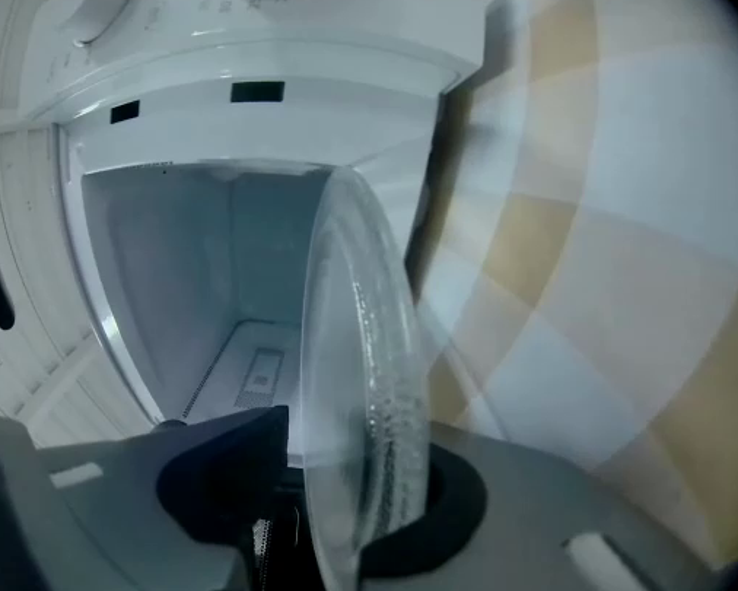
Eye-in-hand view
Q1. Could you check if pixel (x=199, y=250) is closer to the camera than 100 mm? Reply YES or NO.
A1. NO.

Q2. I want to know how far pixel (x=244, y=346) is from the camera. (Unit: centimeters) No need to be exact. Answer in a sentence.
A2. From where the picture was taken, pixel (x=244, y=346) is about 35 cm away.

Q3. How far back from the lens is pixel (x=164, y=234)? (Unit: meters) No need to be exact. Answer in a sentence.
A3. Measured from the camera, pixel (x=164, y=234) is 0.16 m away.

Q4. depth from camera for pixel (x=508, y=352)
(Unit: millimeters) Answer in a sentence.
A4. Pixel (x=508, y=352) appears at a camera distance of 67 mm.

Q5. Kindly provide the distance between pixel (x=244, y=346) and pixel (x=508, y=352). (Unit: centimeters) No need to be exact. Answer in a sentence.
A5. Measured point to point, pixel (x=244, y=346) and pixel (x=508, y=352) are 40 cm apart.

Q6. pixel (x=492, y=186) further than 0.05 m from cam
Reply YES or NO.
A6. YES.

